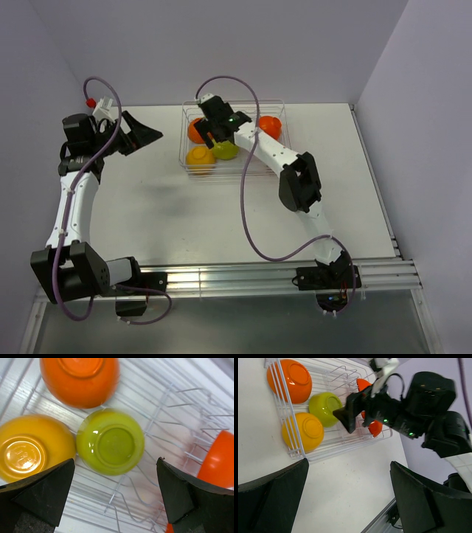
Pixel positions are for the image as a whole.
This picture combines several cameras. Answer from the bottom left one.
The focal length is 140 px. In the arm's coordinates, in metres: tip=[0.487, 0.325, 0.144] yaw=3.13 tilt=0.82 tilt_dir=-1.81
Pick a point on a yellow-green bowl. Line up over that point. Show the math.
Yellow-green bowl: pixel (111, 441)
Going straight down, the gripper lands at: (108, 455)
Offset right in the image ~ 0.005 m
Offset up in the image ~ 0.019 m
Image right, in the arm's axes = (cos(yaw), sin(yaw)) = (cos(3.13), sin(3.13)) = (-1.000, 0.012)
Image up, in the arm's axes = (-sin(yaw), cos(yaw)) = (-0.012, -1.000)
Move = offset right * image right + offset up * image up = 0.005 * (-1.000, 0.012) + 0.019 * (-0.012, -1.000) = (-0.005, -0.019) m
Target = tip + move = (0.487, 0.325) + (-0.005, -0.019) = (0.482, 0.306) m
Length of the move = sqrt((-0.005)**2 + (-0.019)**2) = 0.01965 m
Lined up before the move (within 0.02 m)? 0.01965 < 0.02, so yes
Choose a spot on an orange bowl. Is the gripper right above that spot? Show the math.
Orange bowl: pixel (80, 379)
Going straight down, the gripper lands at: (108, 455)
Offset right in the image ~ -0.034 m
Offset up in the image ~ 0.096 m
Image right, in the arm's axes = (cos(yaw), sin(yaw)) = (cos(3.13), sin(3.13)) = (-1.000, 0.012)
Image up, in the arm's axes = (-sin(yaw), cos(yaw)) = (-0.012, -1.000)
Move = offset right * image right + offset up * image up = -0.034 * (-1.000, 0.012) + 0.096 * (-0.012, -1.000) = (0.033, -0.096) m
Target = tip + move = (0.487, 0.325) + (0.033, -0.096) = (0.520, 0.229) m
Length of the move = sqrt(0.033**2 + (-0.096)**2) = 0.102 m
Lined up (within 0.02 m)? 0.102 >= 0.02, so no
